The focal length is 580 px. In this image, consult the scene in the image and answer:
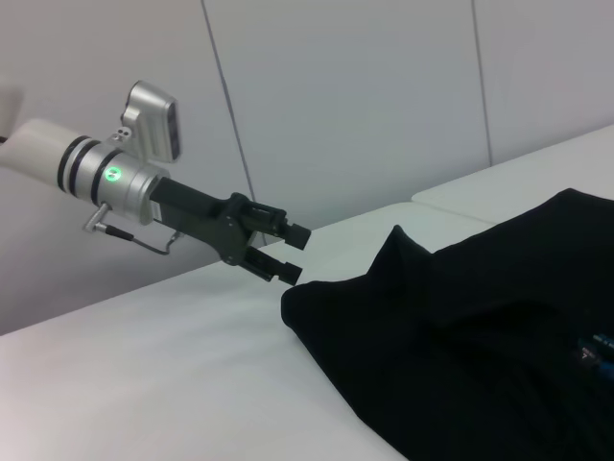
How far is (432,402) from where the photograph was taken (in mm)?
393

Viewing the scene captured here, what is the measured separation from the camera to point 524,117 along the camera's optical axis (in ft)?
3.20

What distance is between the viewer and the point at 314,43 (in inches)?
32.64

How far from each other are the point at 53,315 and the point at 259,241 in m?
0.30

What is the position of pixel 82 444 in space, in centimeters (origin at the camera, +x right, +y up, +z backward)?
(-17.7, -16.3, -45.1)

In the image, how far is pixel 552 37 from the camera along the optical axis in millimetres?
948

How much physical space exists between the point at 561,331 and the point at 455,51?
1.901 feet

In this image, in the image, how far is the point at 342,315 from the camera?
0.54 meters

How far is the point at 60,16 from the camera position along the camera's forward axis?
725mm

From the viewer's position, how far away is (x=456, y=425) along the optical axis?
0.37 metres

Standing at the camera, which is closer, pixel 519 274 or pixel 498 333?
pixel 498 333

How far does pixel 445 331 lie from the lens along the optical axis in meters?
0.47

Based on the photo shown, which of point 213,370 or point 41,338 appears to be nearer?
point 213,370

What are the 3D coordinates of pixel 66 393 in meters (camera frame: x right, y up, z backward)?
(-0.223, -0.146, -0.532)

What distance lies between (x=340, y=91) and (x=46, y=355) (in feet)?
1.72

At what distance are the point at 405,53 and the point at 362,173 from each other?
189 mm

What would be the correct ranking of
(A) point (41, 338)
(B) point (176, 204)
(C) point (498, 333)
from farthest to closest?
(A) point (41, 338)
(B) point (176, 204)
(C) point (498, 333)
